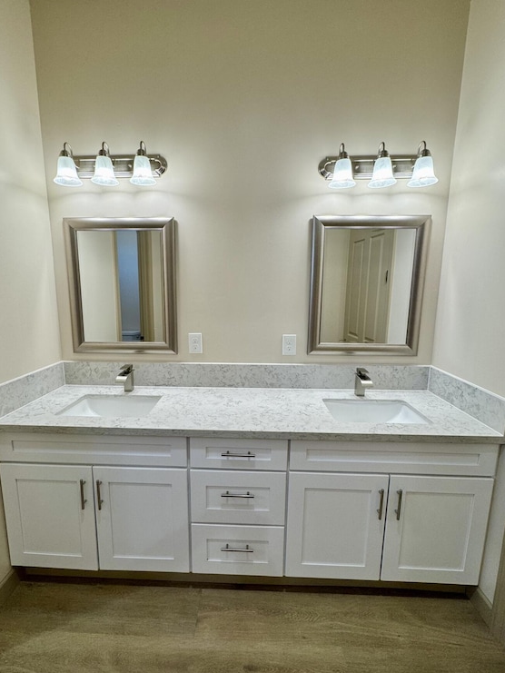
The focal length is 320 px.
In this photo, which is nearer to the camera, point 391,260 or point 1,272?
point 1,272

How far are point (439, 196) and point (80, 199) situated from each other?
1914 mm

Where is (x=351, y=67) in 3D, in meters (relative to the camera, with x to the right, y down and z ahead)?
(0.48, -1.33, 1.63)

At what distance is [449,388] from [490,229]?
0.77 meters

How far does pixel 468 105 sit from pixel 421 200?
436 millimetres

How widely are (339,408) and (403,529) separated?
23.2 inches

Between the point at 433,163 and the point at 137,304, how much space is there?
173cm

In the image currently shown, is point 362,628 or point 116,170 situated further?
point 116,170

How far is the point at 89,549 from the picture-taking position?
1463mm

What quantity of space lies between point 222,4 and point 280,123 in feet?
1.99

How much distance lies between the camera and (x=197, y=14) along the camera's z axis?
1.58m

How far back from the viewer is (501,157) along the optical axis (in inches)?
55.0

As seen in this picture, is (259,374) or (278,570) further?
(259,374)

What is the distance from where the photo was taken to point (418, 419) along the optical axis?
63.7 inches

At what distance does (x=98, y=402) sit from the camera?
69.1 inches

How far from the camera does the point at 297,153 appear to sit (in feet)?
5.58

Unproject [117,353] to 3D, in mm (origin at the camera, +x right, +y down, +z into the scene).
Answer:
(-792, 101, 1858)

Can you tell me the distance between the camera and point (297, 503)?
4.72ft

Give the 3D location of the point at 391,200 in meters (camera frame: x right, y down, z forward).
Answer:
(0.73, -0.72, 1.74)

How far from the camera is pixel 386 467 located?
1416 mm

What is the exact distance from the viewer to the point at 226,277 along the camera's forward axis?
1.80 meters
